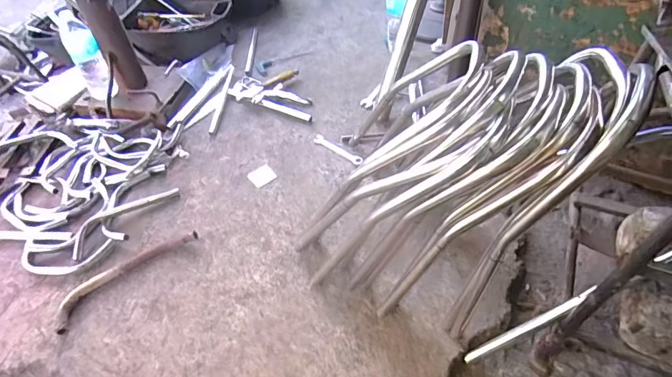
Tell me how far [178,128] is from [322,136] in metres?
0.44

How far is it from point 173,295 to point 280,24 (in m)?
1.19

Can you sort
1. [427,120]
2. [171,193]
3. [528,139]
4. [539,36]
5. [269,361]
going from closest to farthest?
[528,139], [427,120], [269,361], [539,36], [171,193]

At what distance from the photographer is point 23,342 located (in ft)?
2.93

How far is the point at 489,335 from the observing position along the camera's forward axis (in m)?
0.81

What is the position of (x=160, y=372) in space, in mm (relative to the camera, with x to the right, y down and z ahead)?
(-326, 342, 816)

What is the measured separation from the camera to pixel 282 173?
1.14 m

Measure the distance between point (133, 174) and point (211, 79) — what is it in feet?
1.43

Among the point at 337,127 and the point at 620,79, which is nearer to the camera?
the point at 620,79

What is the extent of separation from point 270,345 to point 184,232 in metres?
0.37

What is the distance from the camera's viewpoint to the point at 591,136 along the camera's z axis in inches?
21.10

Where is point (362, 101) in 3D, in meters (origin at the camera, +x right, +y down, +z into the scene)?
(0.077, -0.259, 1.302)

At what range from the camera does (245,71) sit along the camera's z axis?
1.46m

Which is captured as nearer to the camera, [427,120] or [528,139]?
[528,139]

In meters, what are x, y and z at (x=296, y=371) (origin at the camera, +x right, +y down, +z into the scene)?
(-0.072, 0.331, 0.793)

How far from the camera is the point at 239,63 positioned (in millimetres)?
1505

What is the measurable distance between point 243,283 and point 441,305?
41.0 cm

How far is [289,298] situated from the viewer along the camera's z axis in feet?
2.96

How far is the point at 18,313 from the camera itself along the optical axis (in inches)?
37.02

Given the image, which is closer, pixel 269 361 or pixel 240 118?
pixel 269 361

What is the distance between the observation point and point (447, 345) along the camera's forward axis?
79.9cm

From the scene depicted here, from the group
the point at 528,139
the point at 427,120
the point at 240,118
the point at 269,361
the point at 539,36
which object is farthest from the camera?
the point at 240,118

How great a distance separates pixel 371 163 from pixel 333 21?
110.8cm
